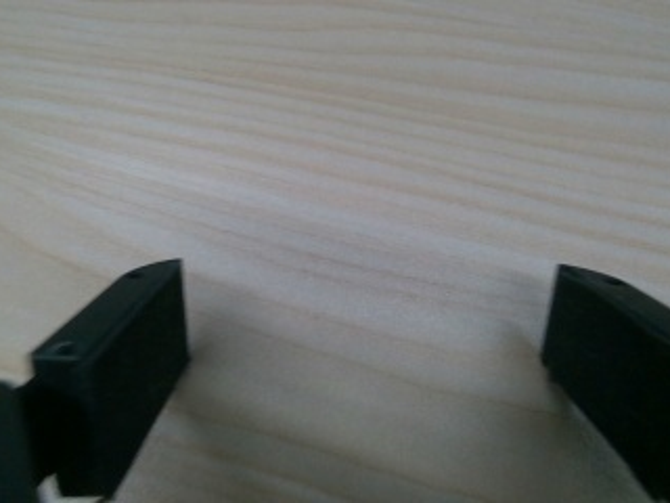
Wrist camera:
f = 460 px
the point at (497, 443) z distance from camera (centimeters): 9.4
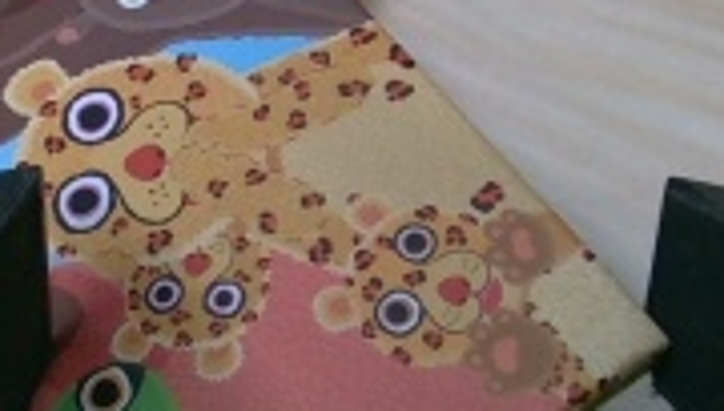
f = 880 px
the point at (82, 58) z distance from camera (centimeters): 12.3
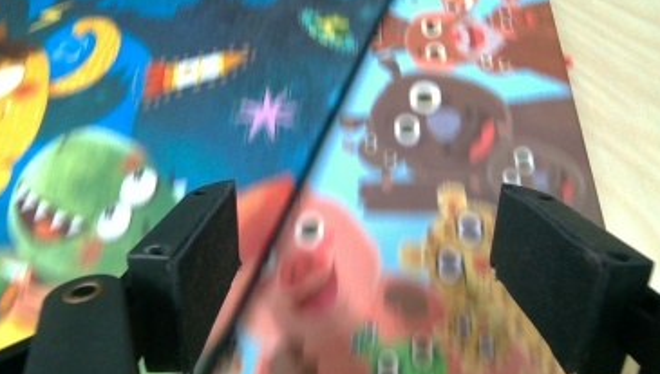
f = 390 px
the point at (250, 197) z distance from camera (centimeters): 13.2
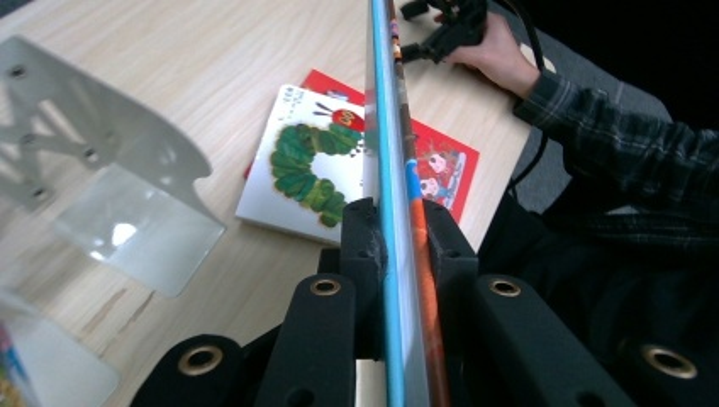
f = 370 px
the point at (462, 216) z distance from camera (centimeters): 45.4
